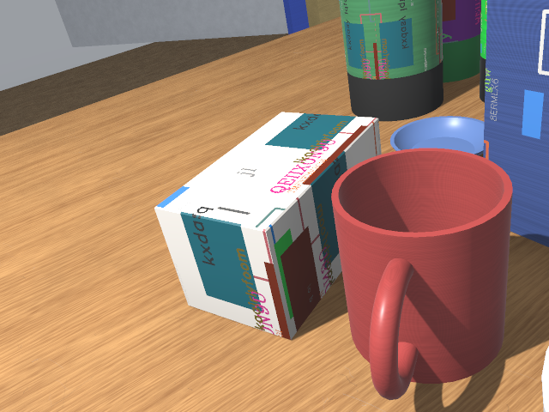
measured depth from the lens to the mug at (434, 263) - 7.6 inches.
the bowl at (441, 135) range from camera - 16.6 inches.
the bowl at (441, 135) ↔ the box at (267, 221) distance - 9.4 inches.
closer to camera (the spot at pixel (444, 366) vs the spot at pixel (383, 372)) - The spot at pixel (383, 372).
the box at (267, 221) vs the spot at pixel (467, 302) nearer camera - The spot at pixel (467, 302).
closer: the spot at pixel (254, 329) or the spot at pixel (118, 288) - The spot at pixel (254, 329).
